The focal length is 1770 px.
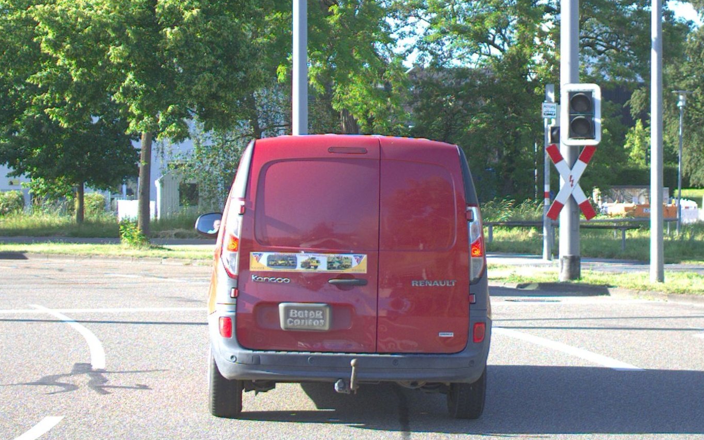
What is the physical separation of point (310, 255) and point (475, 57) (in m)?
45.3

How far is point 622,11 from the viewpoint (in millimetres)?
54528

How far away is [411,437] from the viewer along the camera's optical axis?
10.6 meters

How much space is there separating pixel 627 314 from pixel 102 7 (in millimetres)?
20481

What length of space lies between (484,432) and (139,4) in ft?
95.8

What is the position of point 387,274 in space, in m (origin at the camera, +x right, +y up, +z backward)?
(0.20, -0.32, -10.27)

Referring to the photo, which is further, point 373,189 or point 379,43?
point 379,43

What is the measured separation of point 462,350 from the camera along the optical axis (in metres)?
10.3

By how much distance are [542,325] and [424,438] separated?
30.8ft

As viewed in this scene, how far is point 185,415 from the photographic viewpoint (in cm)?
1133

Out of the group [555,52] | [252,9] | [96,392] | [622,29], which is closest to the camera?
[96,392]

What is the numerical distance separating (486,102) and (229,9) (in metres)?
14.9

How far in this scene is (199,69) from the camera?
4433cm

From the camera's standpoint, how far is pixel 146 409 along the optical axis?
38.0 ft

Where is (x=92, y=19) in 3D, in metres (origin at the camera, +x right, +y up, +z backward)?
(-5.82, 4.46, -39.78)

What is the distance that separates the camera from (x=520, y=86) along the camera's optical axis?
55394 millimetres

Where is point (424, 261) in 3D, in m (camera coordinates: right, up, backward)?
(0.42, -0.24, -10.29)

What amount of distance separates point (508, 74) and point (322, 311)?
49.6m

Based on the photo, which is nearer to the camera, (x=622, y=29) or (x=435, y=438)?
(x=435, y=438)

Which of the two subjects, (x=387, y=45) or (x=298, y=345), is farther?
(x=387, y=45)

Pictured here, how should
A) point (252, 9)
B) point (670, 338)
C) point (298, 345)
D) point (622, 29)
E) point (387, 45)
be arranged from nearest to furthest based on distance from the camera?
point (298, 345)
point (670, 338)
point (252, 9)
point (387, 45)
point (622, 29)

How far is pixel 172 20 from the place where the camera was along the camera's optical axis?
135 ft

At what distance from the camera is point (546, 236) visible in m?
43.3
